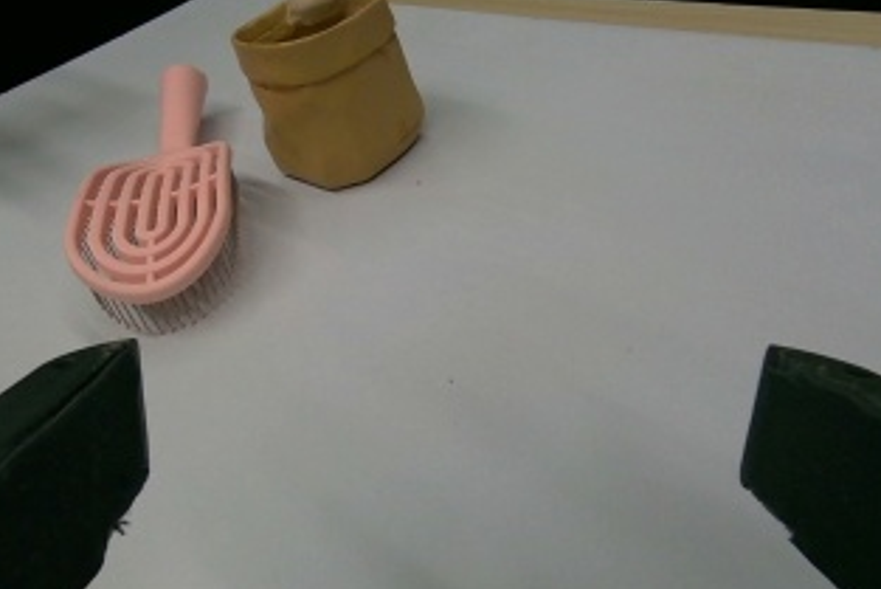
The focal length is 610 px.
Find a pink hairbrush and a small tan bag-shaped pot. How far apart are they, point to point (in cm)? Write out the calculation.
Pink hairbrush: at (161, 221), depth ≈ 26.4 cm
Small tan bag-shaped pot: at (333, 91), depth ≈ 27.7 cm
Gap in the image plane ≈ 9.5 cm
Depth gap = 27.7 - 26.4 = 1.3 cm
Total distance = √(gap in the image plane² + depth gap²) = √(9.5² + 1.3²) = 9.6 cm
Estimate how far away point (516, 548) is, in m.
0.166
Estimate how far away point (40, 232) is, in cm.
34.9
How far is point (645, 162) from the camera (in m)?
0.278
